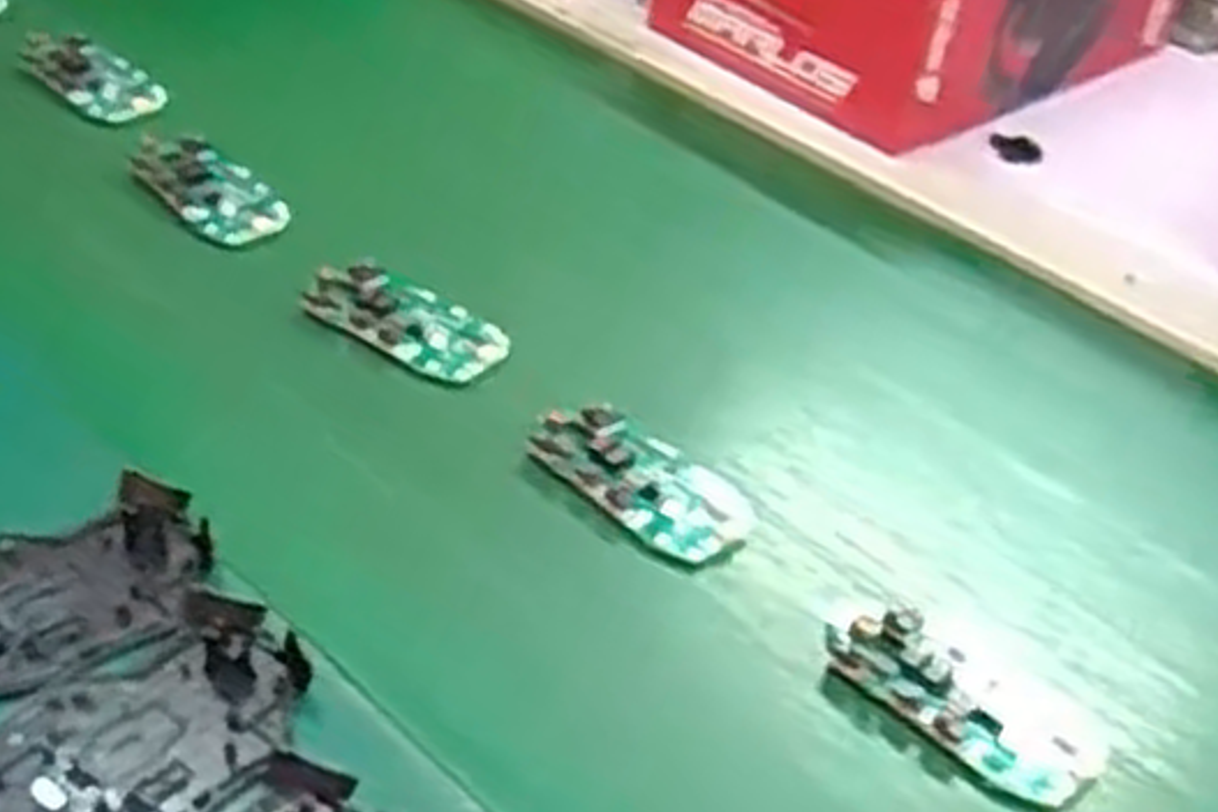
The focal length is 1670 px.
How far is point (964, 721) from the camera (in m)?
0.561
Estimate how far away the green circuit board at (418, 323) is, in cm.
73.4
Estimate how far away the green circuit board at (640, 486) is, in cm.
65.3
